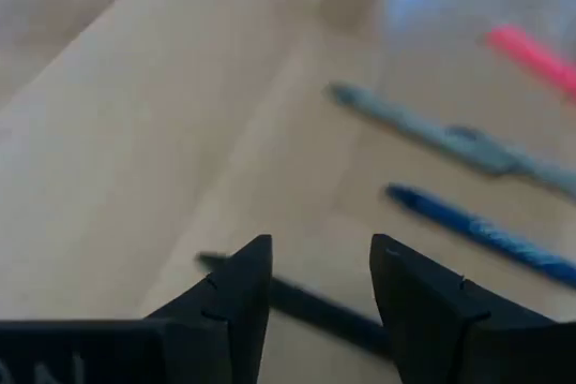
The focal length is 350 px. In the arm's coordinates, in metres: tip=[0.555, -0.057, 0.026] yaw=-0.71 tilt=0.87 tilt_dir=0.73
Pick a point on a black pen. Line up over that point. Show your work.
Black pen: at (312, 307)
Where the gripper would land: (307, 275)
Error right in the picture ≈ 0.002 m
Error up in the picture ≈ -0.011 m
Picture right, in the arm's axes = (cos(yaw), sin(yaw)) = (cos(-0.71), sin(-0.71)) = (0.758, -0.652)
Picture up, in the arm's axes = (-sin(yaw), cos(yaw)) = (0.652, 0.758)
Move = error right × picture right + error up × picture up = 0.002 × (0.758, -0.652) + (-0.011) × (0.652, 0.758) = (-0.006, -0.010) m
Target = tip + move = (0.555, -0.057) + (-0.006, -0.010) = (0.549, -0.067) m
Length of the move = √((-0.006)² + (-0.010)²) = 0.012 m
Lined up before the move (within 0.02 m)? 0.012 < 0.02, so yes
